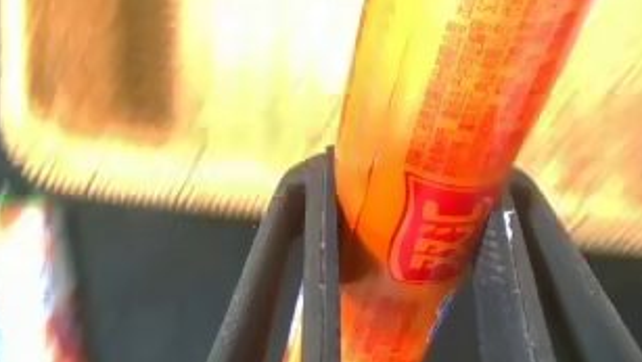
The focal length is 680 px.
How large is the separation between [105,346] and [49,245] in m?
0.053

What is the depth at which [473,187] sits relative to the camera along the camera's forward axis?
0.100 m

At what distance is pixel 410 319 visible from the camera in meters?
0.126

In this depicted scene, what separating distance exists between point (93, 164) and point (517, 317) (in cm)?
17.6

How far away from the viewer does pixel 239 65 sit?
28.5cm

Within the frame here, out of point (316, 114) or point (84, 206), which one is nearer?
point (316, 114)

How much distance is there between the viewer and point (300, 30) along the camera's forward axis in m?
0.279

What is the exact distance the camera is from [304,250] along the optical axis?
0.111 m

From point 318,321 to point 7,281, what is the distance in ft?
0.829

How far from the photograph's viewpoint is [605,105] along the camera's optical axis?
0.841ft

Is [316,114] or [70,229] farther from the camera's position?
[70,229]

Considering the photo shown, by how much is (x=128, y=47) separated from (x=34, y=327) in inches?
5.14

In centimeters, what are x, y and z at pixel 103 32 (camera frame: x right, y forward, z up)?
(-8.5, 27.2, 5.8)

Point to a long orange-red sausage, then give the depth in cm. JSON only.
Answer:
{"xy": [492, 15], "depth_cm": 8.0}

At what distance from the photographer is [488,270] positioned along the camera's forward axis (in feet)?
0.360

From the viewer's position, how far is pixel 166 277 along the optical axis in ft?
1.009

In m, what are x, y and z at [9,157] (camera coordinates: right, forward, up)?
(-0.143, 0.320, 0.010)

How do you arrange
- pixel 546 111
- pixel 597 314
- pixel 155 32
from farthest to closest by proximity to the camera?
1. pixel 155 32
2. pixel 546 111
3. pixel 597 314
